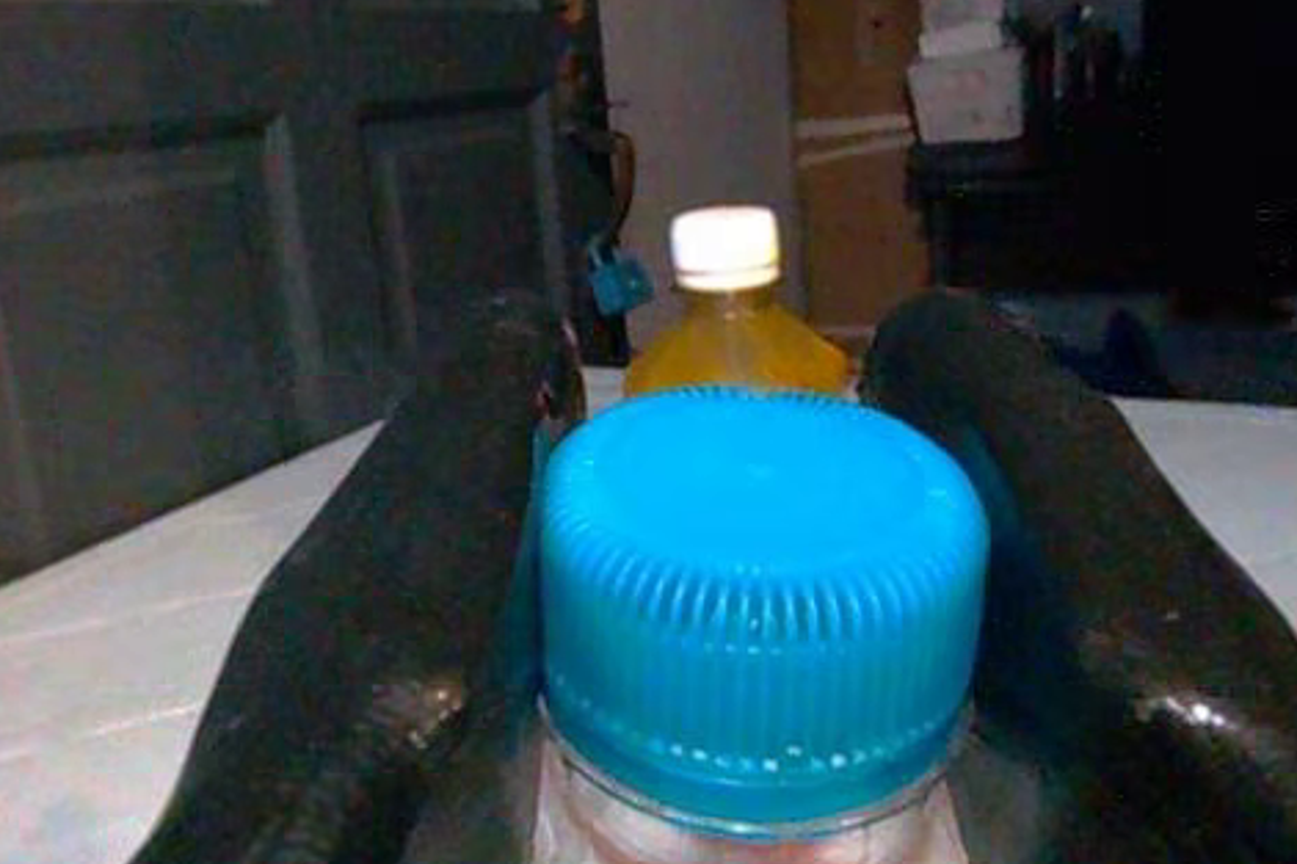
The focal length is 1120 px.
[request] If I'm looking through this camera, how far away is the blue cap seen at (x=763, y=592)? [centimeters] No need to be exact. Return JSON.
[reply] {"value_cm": 6}
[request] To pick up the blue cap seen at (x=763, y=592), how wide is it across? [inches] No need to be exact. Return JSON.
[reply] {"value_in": 1}
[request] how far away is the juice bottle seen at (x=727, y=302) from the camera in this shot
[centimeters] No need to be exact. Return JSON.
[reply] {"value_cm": 31}
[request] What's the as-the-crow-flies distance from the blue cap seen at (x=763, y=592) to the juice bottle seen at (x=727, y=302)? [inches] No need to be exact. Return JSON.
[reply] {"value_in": 10}
